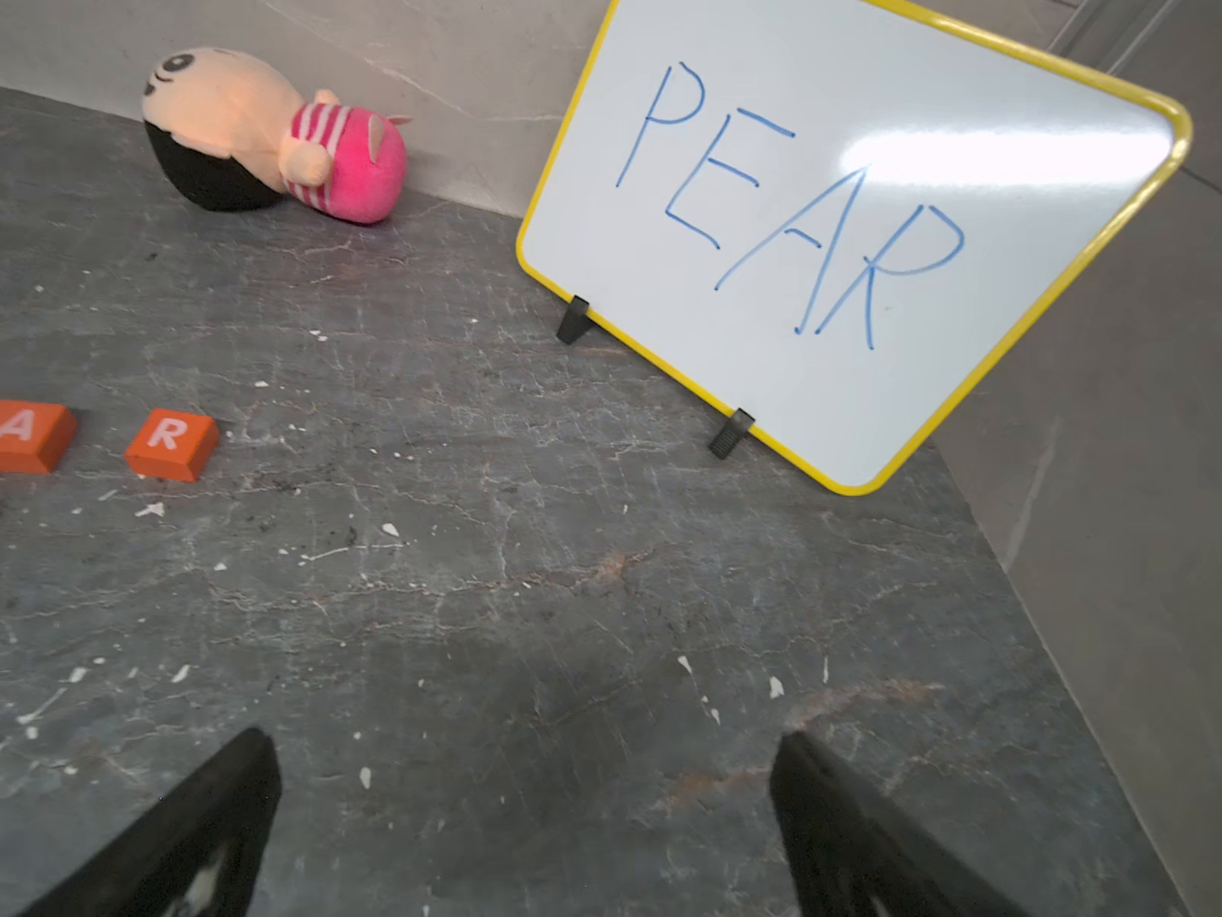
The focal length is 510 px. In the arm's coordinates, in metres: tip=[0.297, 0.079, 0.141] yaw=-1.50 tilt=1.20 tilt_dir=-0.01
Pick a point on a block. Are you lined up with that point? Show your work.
Block: pixel (24, 437)
Spot straight below the gripper: (466, 850)
Error right in the picture: about -0.223 m
Error up in the picture: about 0.138 m
Picture right, in the arm's axes = (cos(yaw), sin(yaw)) = (cos(-1.50), sin(-1.50)) = (0.071, -0.997)
Picture up, in the arm's axes = (-sin(yaw), cos(yaw)) = (0.997, 0.071)
Move = error right * picture right + error up * picture up = -0.223 * (0.071, -0.997) + 0.138 * (0.997, 0.071) = (0.122, 0.232) m
Target = tip + move = (0.297, 0.079) + (0.122, 0.232) = (0.419, 0.311) m
Length of the move = sqrt(0.122^2 + 0.232^2) = 0.262 m
Lined up (within 0.02 m)? 0.262 >= 0.02, so no
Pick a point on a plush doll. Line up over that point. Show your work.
Plush doll: pixel (243, 141)
Spot straight below the gripper: (466, 850)
Error right in the picture: about -0.195 m
Error up in the picture: about 0.359 m
Picture right, in the arm's axes = (cos(yaw), sin(yaw)) = (cos(-1.50), sin(-1.50)) = (0.071, -0.997)
Picture up, in the arm's axes = (-sin(yaw), cos(yaw)) = (0.997, 0.071)
Move = error right * picture right + error up * picture up = -0.195 * (0.071, -0.997) + 0.359 * (0.997, 0.071) = (0.344, 0.220) m
Target = tip + move = (0.297, 0.079) + (0.344, 0.220) = (0.641, 0.299) m
Length of the move = sqrt(0.344^2 + 0.220^2) = 0.408 m
Lined up before the move (within 0.02 m)? 0.408 >= 0.02, so no
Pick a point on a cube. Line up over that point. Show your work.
Cube: pixel (176, 441)
Spot straight below the gripper: (466, 850)
Error right in the picture: about -0.161 m
Error up in the picture: about 0.148 m
Picture right, in the arm's axes = (cos(yaw), sin(yaw)) = (cos(-1.50), sin(-1.50)) = (0.071, -0.997)
Picture up, in the arm's axes = (-sin(yaw), cos(yaw)) = (0.997, 0.071)
Move = error right * picture right + error up * picture up = -0.161 * (0.071, -0.997) + 0.148 * (0.997, 0.071) = (0.136, 0.171) m
Target = tip + move = (0.297, 0.079) + (0.136, 0.171) = (0.433, 0.250) m
Length of the move = sqrt(0.136^2 + 0.171^2) = 0.218 m
Lined up before the move (within 0.02 m)? 0.218 >= 0.02, so no
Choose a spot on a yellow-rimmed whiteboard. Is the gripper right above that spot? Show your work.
Yellow-rimmed whiteboard: pixel (833, 186)
Spot straight below the gripper: (466, 850)
Error right in the picture: about 0.166 m
Error up in the picture: about 0.277 m
Picture right, in the arm's axes = (cos(yaw), sin(yaw)) = (cos(-1.50), sin(-1.50)) = (0.071, -0.997)
Picture up, in the arm's axes = (-sin(yaw), cos(yaw)) = (0.997, 0.071)
Move = error right * picture right + error up * picture up = 0.166 * (0.071, -0.997) + 0.277 * (0.997, 0.071) = (0.288, -0.146) m
Target = tip + move = (0.297, 0.079) + (0.288, -0.146) = (0.585, -0.067) m
Length of the move = sqrt(0.288^2 + (-0.146)^2) = 0.323 m
Lined up (within 0.02 m)? 0.323 >= 0.02, so no
